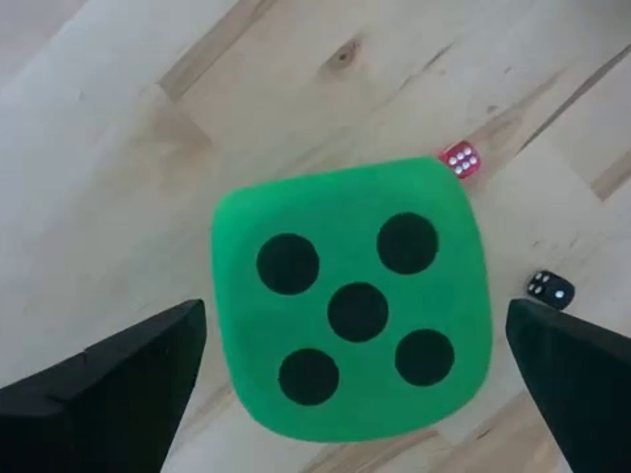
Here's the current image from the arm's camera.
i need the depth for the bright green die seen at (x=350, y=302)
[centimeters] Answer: I'd say 11.6 cm.
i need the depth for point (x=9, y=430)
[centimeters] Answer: I'd say 4.8 cm.
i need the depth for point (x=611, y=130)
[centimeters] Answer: I'd say 18.8 cm.
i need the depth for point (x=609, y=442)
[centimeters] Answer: I'd say 7.4 cm.
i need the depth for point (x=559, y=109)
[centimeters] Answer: I'd say 18.7 cm.
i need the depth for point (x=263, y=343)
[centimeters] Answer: I'd say 11.8 cm.
